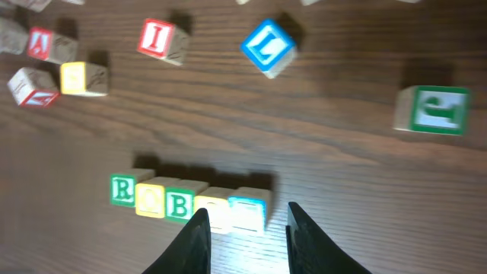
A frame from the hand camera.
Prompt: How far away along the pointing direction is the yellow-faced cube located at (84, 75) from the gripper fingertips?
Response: 169 millimetres

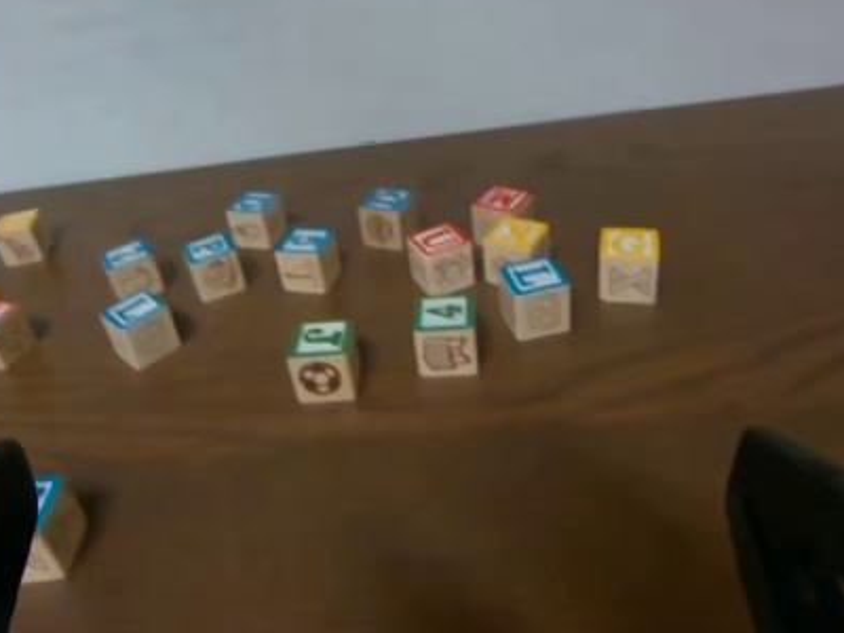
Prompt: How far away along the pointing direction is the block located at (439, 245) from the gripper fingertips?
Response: 295 millimetres

